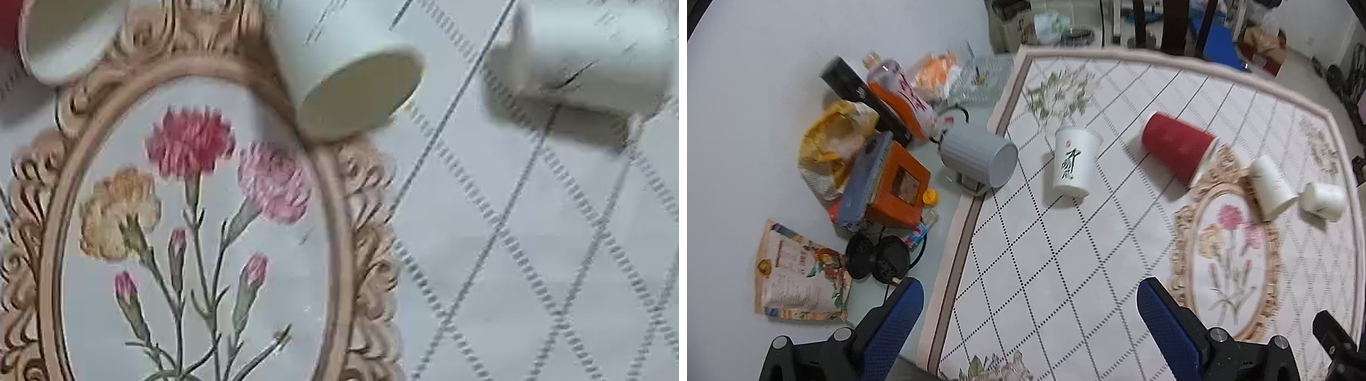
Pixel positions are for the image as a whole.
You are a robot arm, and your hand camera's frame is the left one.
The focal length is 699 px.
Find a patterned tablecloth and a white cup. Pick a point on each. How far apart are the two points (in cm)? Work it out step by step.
Patterned tablecloth: at (476, 349), depth ≈ 35.8 cm
White cup: at (340, 57), depth ≈ 33.8 cm
Offset in the image plane ≈ 17.0 cm
Depth offset = 35.8 − 33.8 = 2.0 cm
Total distance = √(offset in the image plane² + depth offset²) = √(17.0² + 2.0²) = 17.1 cm
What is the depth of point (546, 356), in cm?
35.6
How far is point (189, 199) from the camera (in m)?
0.39
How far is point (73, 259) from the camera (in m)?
0.37
